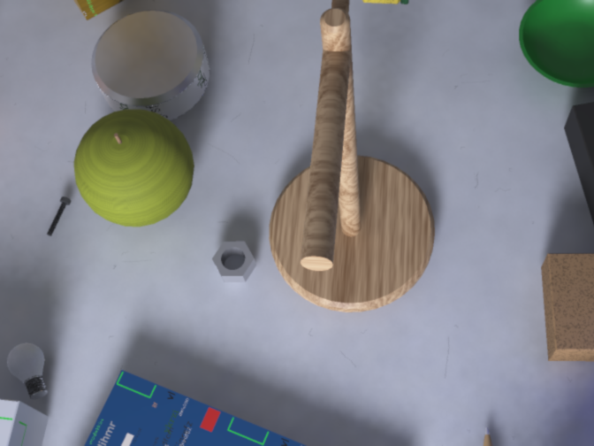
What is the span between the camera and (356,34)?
0.694 m

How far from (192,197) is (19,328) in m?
0.152

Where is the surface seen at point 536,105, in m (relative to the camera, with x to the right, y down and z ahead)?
(0.178, -0.087, 0.656)

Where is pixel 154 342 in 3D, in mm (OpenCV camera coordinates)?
(-98, 82, 610)

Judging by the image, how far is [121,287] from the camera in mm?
628

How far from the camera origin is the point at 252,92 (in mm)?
681

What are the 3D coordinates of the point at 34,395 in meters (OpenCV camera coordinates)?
(-0.172, 0.113, 0.586)

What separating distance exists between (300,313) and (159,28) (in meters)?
0.242

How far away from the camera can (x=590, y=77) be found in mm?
655

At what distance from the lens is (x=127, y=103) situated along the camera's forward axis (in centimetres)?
65.0

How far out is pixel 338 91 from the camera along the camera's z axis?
39.5 cm

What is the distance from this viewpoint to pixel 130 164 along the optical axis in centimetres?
58.2

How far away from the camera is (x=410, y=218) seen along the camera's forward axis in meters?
0.614

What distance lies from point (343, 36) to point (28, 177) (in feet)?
1.164

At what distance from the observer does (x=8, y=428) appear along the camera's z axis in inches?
21.27

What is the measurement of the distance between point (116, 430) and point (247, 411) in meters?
0.085
